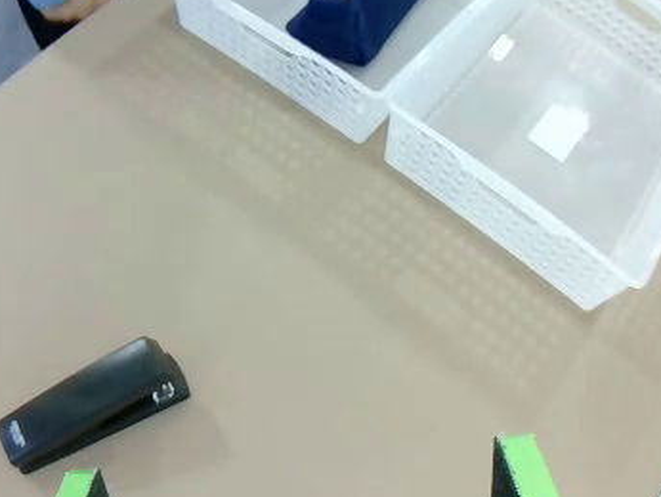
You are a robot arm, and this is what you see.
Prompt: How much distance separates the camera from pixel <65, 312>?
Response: About 44.6 centimetres

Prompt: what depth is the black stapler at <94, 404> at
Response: About 37.4 centimetres

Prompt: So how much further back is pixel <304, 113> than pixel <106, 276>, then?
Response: About 8.1 centimetres

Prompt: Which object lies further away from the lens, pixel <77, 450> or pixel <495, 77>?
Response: Pixel <495, 77>

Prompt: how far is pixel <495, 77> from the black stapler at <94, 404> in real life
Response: About 42.4 centimetres

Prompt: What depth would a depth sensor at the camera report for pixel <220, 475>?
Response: About 41.2 centimetres

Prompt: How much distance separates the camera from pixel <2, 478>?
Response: About 39.0 centimetres

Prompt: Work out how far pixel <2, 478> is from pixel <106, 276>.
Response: About 15.5 centimetres

